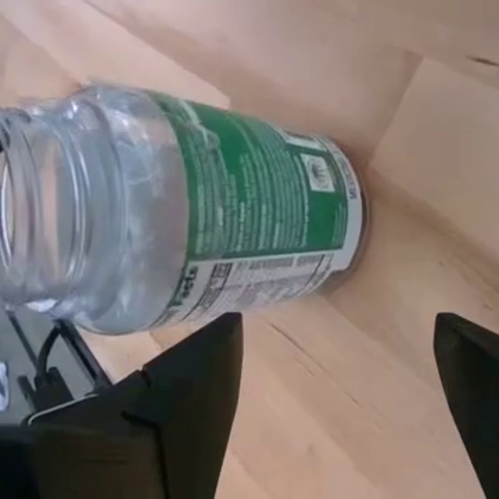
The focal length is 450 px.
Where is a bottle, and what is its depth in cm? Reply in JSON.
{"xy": [168, 212], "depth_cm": 9.9}
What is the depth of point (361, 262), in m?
0.17
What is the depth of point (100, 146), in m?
0.10
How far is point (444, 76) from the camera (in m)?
0.14
